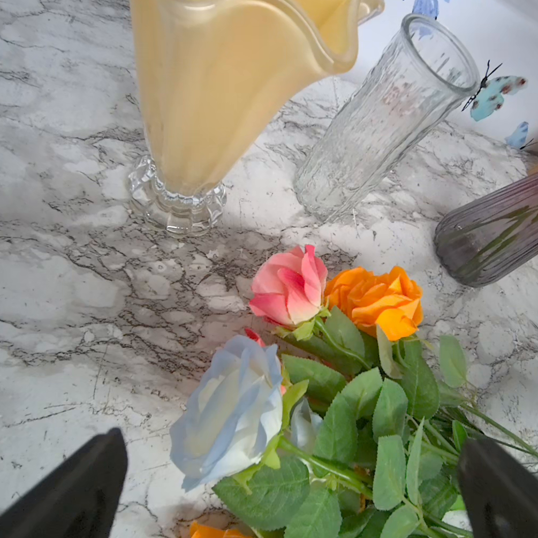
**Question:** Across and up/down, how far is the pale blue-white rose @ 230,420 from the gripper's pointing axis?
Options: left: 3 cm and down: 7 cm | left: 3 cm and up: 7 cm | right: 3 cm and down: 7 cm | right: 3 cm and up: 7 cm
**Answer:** left: 3 cm and down: 7 cm

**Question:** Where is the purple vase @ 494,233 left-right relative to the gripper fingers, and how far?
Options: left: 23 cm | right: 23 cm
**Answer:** right: 23 cm

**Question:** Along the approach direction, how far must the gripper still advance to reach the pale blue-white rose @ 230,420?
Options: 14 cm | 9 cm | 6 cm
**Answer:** 6 cm

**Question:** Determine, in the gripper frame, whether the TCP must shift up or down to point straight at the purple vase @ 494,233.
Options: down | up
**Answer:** down

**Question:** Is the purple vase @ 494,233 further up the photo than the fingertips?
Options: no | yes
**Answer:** yes

